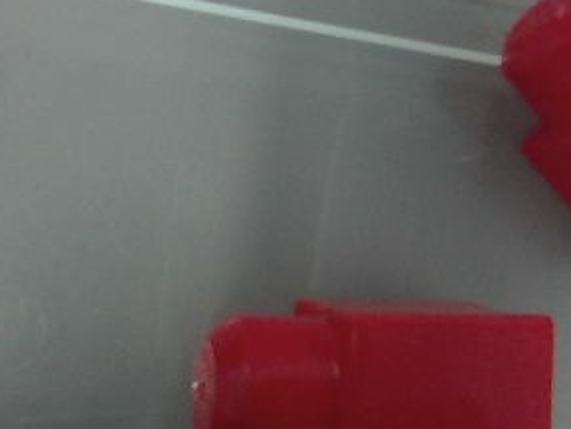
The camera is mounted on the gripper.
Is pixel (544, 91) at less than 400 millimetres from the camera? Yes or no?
Yes.
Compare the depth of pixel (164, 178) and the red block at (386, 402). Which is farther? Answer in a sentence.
Ranking pixel (164, 178) and the red block at (386, 402) by depth, the farther comes out as pixel (164, 178).
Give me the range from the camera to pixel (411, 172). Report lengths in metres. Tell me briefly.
In camera coordinates, pixel (411, 172) has a depth of 0.19 metres.
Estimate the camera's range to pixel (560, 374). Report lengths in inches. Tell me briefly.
From the lens, pixel (560, 374) is about 8 inches away.
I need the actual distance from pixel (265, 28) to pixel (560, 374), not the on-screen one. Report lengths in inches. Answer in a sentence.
A string stretched from pixel (265, 28) to pixel (560, 374) would measure 4 inches.
